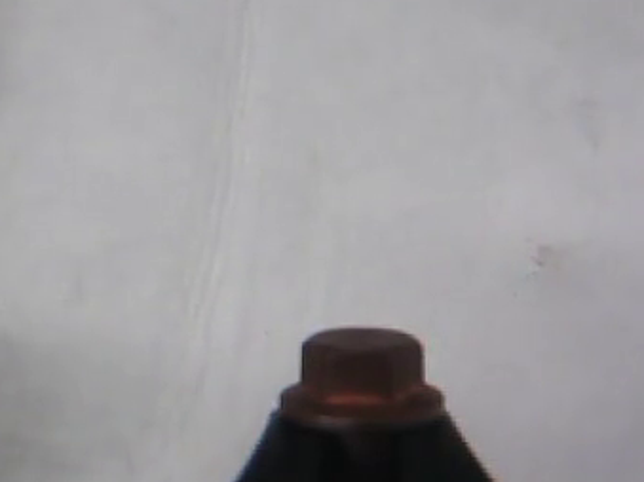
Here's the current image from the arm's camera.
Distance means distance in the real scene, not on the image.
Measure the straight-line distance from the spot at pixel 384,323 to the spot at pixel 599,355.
Somewhere around 93 millimetres.

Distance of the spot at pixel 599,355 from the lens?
Depth: 393 millimetres.

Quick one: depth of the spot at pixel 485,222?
The depth is 399 millimetres.

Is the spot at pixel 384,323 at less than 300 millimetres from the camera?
no

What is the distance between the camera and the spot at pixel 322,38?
Around 407 millimetres.

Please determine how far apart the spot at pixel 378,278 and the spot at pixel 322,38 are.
Somewhere around 109 millimetres.

